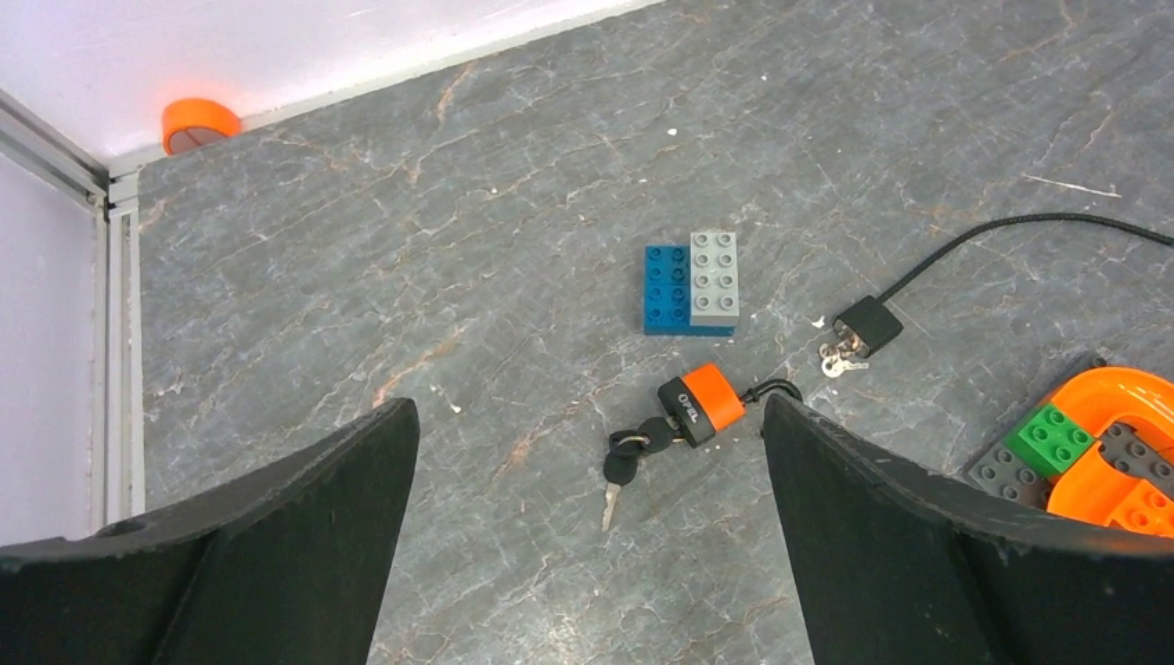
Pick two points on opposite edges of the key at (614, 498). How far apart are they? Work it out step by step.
Physical span ≈ 4.6 cm
Endpoints: (608, 529), (622, 458)
Apparent span = √((622 - 608)² + (529 - 458)²) = 72 px
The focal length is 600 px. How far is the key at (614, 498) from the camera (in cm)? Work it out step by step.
Distance = focal length × physical span / apparent span = 600 × 4.6 / 72 = 38.3 cm
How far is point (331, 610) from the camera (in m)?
0.100
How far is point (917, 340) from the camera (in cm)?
41.9
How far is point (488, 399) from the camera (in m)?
0.429
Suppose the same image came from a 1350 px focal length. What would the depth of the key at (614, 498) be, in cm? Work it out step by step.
Distance = focal length × physical span / apparent span = 1350 × 4.6 / 72 = 86.2 cm
